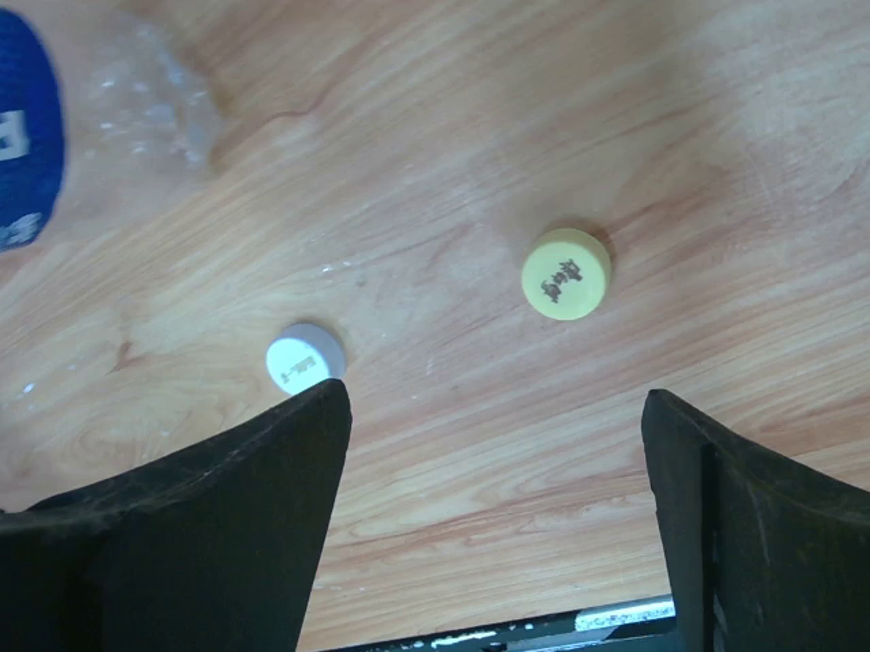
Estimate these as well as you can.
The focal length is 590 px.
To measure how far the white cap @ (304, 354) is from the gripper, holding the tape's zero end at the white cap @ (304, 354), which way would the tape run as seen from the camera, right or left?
right
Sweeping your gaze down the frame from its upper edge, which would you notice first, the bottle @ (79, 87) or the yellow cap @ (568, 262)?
the bottle
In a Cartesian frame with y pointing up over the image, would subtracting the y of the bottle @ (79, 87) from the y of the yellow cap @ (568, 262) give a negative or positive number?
negative
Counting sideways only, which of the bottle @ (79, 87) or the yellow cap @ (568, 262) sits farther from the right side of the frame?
the bottle
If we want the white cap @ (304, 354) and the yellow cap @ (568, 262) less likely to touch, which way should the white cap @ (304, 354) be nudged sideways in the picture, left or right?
left
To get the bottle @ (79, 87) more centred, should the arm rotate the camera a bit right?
no
